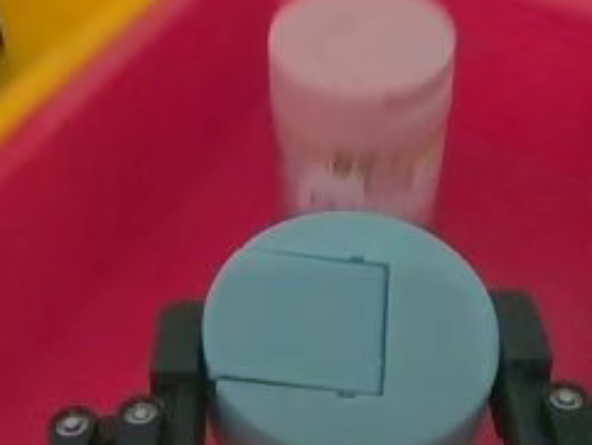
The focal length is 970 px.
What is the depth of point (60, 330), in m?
0.283
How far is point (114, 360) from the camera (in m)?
0.279
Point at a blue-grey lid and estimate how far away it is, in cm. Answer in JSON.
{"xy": [340, 355], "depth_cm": 15.5}
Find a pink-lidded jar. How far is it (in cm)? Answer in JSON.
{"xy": [357, 102], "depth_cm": 24.3}
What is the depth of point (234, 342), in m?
0.158
